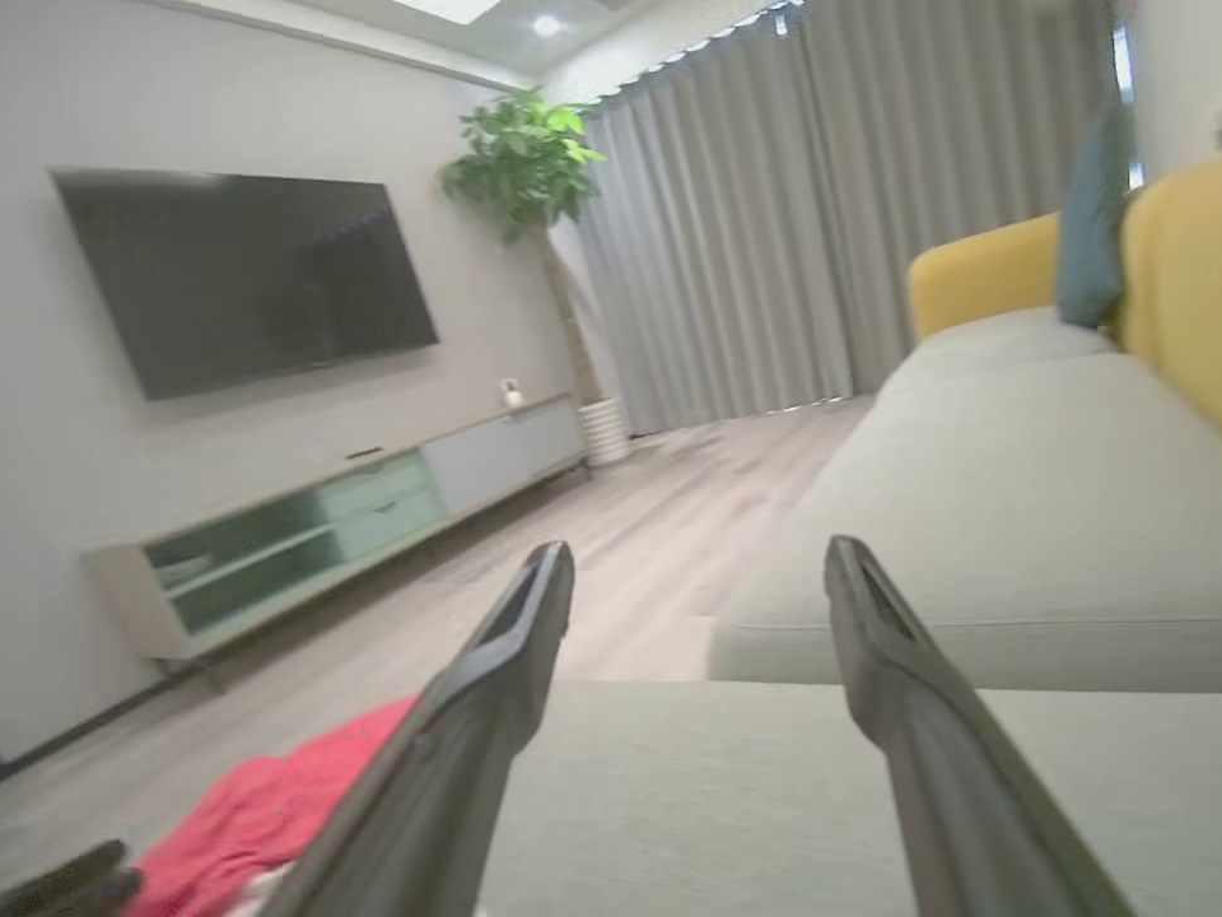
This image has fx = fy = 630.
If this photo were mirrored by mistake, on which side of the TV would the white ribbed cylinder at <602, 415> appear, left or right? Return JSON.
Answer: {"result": "left"}
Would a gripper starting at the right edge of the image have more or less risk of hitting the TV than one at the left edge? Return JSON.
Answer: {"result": "less"}
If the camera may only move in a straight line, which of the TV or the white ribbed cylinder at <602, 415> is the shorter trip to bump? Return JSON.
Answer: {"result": "the TV"}
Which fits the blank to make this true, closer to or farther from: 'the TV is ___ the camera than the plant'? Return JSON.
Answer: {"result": "closer to"}
